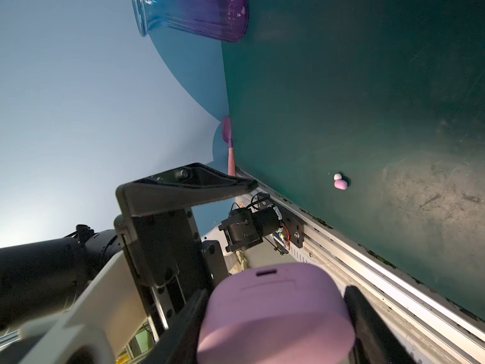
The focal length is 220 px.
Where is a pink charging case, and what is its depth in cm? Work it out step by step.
Location: (277, 329)
Edge pixels: (200, 333), (347, 312)
Span in the image = √((347 − 200)² + (333 − 312)²) = 148 px
Physical span ≈ 5.2 cm
Distance = focal length × physical span / span in the image = 220 × 5.2 / 148 = 7.7 cm
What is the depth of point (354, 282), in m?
0.386
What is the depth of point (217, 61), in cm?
66.8
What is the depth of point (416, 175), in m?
0.259
